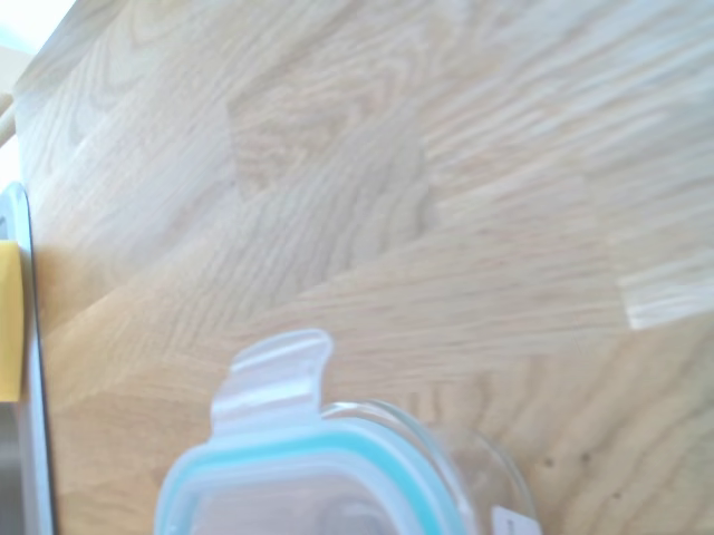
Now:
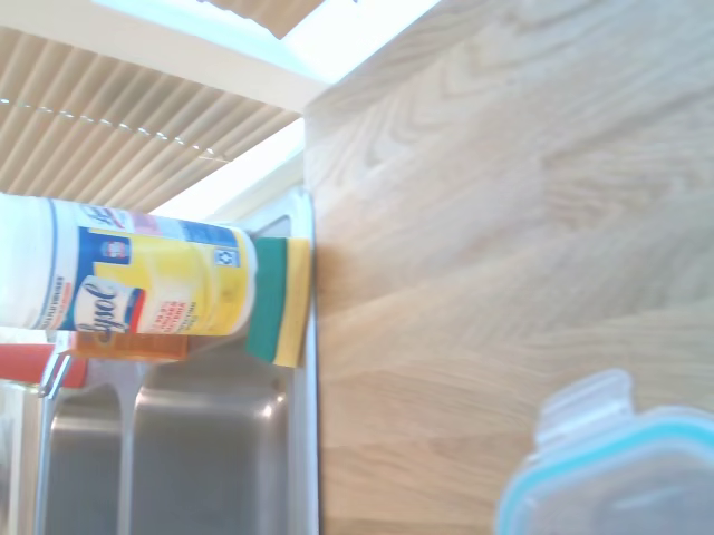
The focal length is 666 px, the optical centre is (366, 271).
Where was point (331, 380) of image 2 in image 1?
[59, 411]
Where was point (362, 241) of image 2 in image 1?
[74, 236]
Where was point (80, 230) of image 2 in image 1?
out of view
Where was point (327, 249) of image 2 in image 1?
[44, 252]
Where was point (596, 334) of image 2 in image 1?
[293, 313]
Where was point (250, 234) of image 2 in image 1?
out of view
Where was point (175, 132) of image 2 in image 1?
out of view
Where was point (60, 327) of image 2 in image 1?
out of view
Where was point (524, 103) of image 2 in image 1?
[206, 40]
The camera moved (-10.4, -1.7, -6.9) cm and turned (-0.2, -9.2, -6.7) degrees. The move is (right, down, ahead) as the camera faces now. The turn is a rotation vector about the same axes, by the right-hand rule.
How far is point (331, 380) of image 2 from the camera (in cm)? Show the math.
In image 1: (59, 411)
Lens distortion: small
Without the rotation = (59, 411) rotated by (0.2, 9.2, 6.7) degrees = (168, 372)
Disparity in x = 168 - 331 = -163 px
Pixels from centre = 168 - 366 = -198 px
Depth = (focal length × move right - pixels from centre × move ahead) / disparity = (666 × (-10.4) - (-198) × (-6.9)) / (-163) = (-6926.4 - 1366.2) / (-163) = -8292.6 / (-163) = 50.9 cm
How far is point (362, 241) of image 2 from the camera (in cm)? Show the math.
In image 1: (74, 236)
Lens distortion: small
Without the rotation = (74, 236) rotated by (0.2, 9.2, 6.7) degrees = (200, 210)
Disparity in x = 200 - 362 = -162 px
Pixels from centre = 200 - 366 = -166 px
Depth = (focal length × move right - pixels from centre × move ahead) / disparity = (666 × (-10.4) - (-166) × (-6.9)) / (-162) = (-6926.4 - 1145.4) / (-162) = -8071.8 / (-162) = 49.8 cm
